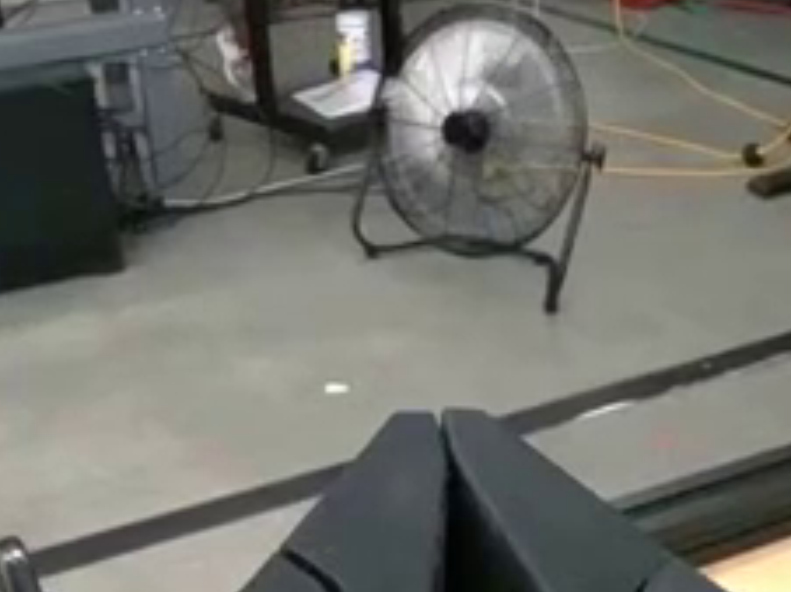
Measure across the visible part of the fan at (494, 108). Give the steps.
Actual size ≈ 52.0 cm
Edges: (452, 252), (524, 10)
Size in pixels = √((524 − 452)² + (252 − 10)²) = 252 px
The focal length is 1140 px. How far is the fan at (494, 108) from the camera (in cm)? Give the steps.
Depth = focal length × actual size / size in pixels = 1140 × 52.0 / 252 = 235.2 cm
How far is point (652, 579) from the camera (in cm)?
7.1
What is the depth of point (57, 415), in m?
2.09
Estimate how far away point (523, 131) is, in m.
2.27
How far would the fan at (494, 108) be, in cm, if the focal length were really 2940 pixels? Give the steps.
Depth = focal length × actual size / size in pixels = 2940 × 52.0 / 252 = 606.7 cm
